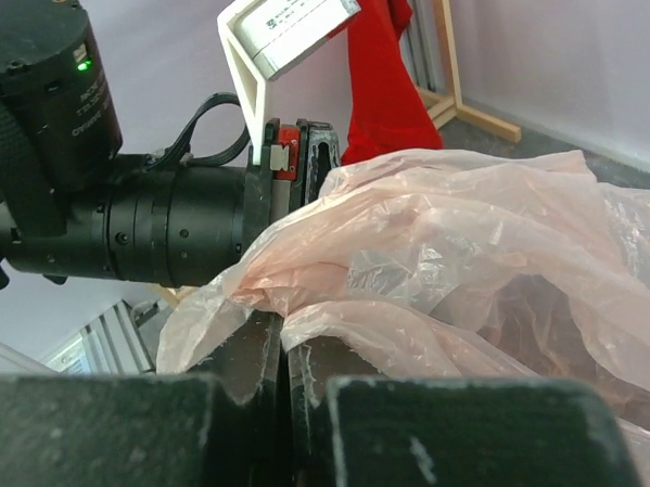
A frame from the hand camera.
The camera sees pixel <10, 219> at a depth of 18.5 cm.
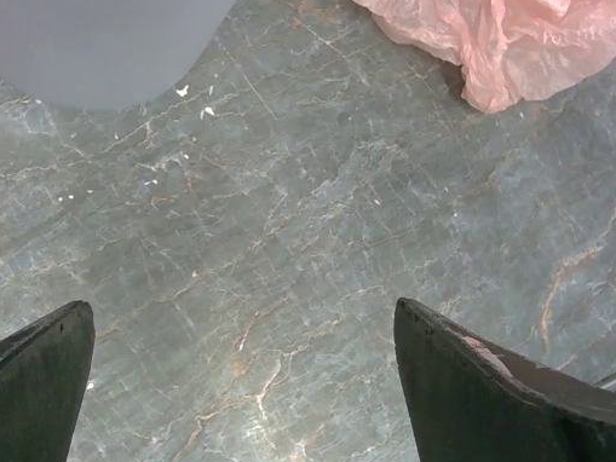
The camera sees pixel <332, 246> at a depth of 42.9 cm.
